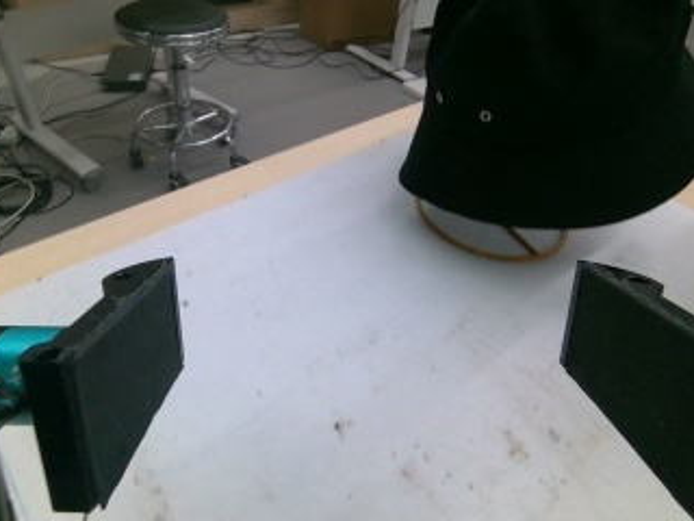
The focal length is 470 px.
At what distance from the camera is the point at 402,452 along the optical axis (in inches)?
11.54

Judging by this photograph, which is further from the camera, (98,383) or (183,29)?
(183,29)

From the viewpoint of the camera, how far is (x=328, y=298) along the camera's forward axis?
1.255 ft

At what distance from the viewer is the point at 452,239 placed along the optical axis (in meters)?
0.456

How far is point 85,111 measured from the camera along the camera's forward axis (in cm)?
175.4

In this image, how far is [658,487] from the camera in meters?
0.298

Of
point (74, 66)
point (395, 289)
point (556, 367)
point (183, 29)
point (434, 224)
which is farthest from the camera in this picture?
point (74, 66)

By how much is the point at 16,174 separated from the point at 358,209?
4.670ft

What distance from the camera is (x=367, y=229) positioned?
0.457 m

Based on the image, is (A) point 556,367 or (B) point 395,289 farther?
(B) point 395,289

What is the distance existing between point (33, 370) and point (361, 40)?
2.715 metres

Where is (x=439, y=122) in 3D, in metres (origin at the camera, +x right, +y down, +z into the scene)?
(0.077, -0.117, 0.401)

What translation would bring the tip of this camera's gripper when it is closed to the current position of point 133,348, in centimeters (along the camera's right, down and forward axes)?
(-4.1, 0.9, -3.6)

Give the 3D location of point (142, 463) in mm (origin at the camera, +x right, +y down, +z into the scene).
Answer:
(-120, 118, 267)

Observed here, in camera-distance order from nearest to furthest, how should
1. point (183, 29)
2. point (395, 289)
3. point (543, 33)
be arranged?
point (543, 33), point (395, 289), point (183, 29)

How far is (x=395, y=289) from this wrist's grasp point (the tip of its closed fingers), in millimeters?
290

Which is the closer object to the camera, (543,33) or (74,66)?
(543,33)

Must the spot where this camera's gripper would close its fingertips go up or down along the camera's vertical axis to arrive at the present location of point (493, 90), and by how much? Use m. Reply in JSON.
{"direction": "up", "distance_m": 0.133}

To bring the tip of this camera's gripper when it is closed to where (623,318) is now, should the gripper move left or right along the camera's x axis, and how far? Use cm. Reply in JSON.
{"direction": "right", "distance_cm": 4.4}

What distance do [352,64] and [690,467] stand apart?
2475 mm

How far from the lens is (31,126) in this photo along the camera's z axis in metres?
1.511

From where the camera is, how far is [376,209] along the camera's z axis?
1.587 ft

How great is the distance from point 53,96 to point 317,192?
1.862 meters

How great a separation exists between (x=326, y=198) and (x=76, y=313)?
25.5 cm

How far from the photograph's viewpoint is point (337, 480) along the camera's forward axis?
0.903 ft

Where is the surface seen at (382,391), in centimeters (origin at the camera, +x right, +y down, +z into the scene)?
(2.4, 9.0, 32.4)

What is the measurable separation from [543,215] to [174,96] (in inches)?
55.07
